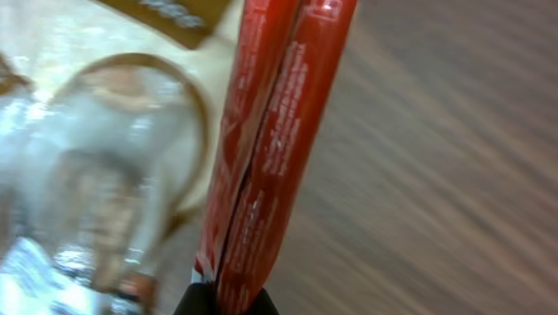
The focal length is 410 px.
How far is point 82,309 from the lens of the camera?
15.7 centimetres

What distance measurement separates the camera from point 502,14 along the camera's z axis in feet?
0.602

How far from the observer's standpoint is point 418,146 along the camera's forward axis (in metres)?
0.184

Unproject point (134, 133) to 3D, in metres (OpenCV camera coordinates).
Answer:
(-0.057, -0.009, 0.156)

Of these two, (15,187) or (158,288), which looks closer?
(15,187)

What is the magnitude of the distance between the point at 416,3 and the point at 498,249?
0.112m

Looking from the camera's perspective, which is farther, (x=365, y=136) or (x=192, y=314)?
(x=365, y=136)

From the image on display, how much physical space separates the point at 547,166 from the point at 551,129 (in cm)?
1.5

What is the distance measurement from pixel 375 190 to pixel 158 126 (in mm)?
97

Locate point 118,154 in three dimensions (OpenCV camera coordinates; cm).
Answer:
(-6.4, -0.1, 15.5)

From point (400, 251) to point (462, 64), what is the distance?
8.5cm

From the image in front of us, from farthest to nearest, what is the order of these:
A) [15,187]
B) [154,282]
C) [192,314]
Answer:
[154,282] → [15,187] → [192,314]

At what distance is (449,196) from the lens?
0.605ft

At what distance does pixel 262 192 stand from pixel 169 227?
0.347 ft

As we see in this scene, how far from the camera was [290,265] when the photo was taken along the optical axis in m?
0.185

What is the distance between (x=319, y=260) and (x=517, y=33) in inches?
5.07

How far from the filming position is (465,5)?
0.601ft

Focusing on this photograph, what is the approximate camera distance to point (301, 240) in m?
0.185

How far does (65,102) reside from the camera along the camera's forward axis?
0.155 meters

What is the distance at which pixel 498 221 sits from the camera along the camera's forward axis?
18.5cm

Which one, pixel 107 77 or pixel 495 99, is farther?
pixel 495 99

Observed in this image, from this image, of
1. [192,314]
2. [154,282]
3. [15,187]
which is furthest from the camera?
[154,282]

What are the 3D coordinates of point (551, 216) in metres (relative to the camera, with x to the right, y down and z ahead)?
(0.114, 0.025, 0.185)
